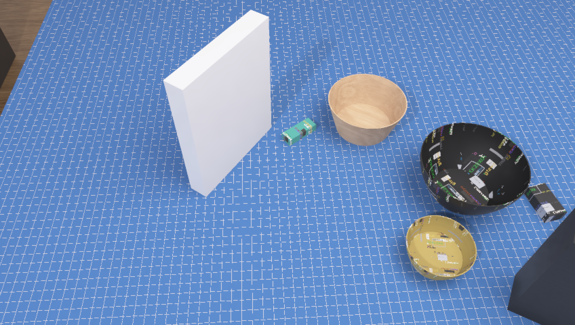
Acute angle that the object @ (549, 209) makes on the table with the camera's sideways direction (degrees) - 75 degrees
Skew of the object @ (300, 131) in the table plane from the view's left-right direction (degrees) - 39 degrees
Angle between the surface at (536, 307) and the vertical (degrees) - 0 degrees
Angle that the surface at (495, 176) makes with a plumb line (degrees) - 32 degrees
